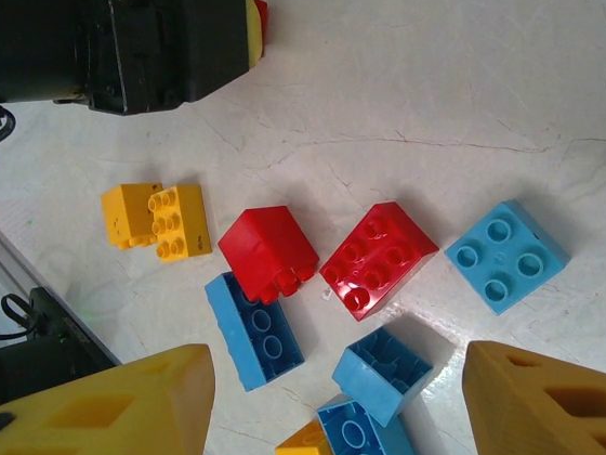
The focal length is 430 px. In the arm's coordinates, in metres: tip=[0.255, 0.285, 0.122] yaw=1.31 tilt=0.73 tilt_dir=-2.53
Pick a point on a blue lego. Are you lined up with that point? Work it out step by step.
Blue lego: at (380, 373)
Where the gripper would land, going straight down: (467, 290)
Error right in the image ≈ -0.042 m
Error up in the image ≈ -0.043 m
Image right, in the arm's axes = (cos(yaw), sin(yaw)) = (cos(1.31), sin(1.31)) = (0.258, 0.966)
Image up, in the arm's axes = (-sin(yaw), cos(yaw)) = (-0.966, 0.258)
Move = error right · image right + error up · image up = -0.042 · (0.258, 0.966) + (-0.043) · (-0.966, 0.258) = (0.031, -0.052) m
New position = tip + move = (0.255, 0.285) + (0.031, -0.052) = (0.286, 0.233) m
Distance to move = √(0.031² + (-0.052)²) = 0.061 m
Lined up (within 0.02 m)? 0.061 ≥ 0.02, so no
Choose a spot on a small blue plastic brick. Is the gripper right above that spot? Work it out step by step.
Small blue plastic brick: at (262, 345)
Where the gripper would land, going straight down: (467, 290)
Error right in the image ≈ -0.114 m
Error up in the image ≈ -0.042 m
Image right, in the arm's axes = (cos(yaw), sin(yaw)) = (cos(1.31), sin(1.31)) = (0.258, 0.966)
Image up, in the arm's axes = (-sin(yaw), cos(yaw)) = (-0.966, 0.258)
Move = error right · image right + error up · image up = -0.114 · (0.258, 0.966) + (-0.042) · (-0.966, 0.258) = (0.011, -0.121) m
New position = tip + move = (0.255, 0.285) + (0.011, -0.121) = (0.266, 0.164) m
Distance to move = √(0.011² + (-0.121)²) = 0.121 m
Lined up (within 0.02 m)? 0.121 ≥ 0.02, so no
